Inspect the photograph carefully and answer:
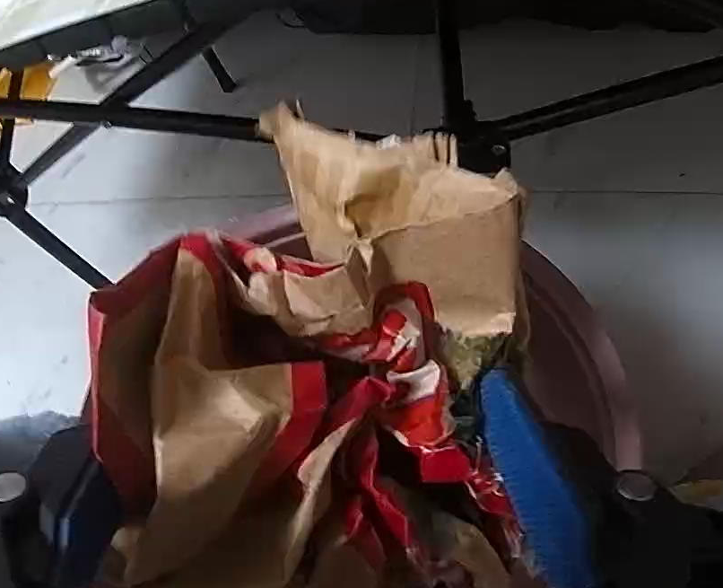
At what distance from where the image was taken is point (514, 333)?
125 mm

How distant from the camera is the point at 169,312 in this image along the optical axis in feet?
0.33

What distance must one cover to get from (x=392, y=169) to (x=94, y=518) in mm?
104

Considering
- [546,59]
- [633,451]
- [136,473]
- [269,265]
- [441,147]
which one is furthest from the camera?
[546,59]

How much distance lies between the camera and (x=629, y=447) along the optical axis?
0.628 feet

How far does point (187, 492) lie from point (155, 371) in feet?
0.08

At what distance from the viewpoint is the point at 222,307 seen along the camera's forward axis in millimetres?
113

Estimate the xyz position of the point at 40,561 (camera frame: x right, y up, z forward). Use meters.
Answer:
(-0.043, -0.039, 0.061)

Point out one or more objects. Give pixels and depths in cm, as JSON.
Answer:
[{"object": "reddish-brown bin", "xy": [588, 327], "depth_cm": 21.6}]

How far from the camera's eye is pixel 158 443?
9.2cm

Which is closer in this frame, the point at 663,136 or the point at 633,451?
the point at 633,451

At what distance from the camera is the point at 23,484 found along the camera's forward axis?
0.07 metres

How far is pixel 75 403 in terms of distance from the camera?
2.224 ft

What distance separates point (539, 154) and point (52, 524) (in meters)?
0.68

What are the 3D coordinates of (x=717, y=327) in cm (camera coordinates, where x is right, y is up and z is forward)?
(38.7, -4.6, 51.1)

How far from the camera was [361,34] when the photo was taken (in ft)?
2.66

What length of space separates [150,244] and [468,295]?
0.71 m

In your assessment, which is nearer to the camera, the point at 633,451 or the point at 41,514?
the point at 41,514
